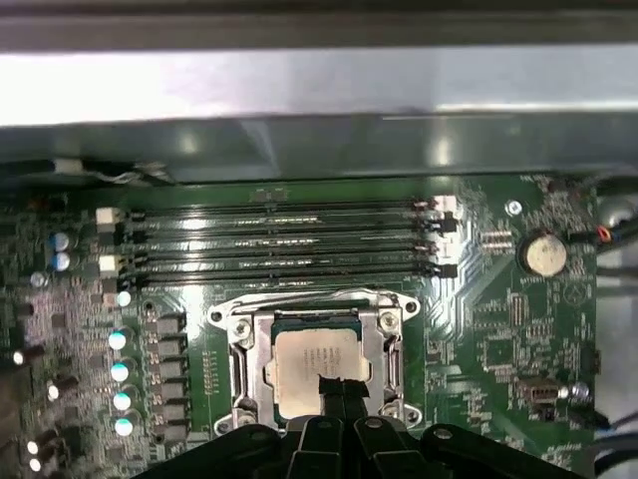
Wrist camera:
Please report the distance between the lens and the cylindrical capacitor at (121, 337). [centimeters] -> 18.2
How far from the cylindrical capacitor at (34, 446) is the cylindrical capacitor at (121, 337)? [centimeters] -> 6.3
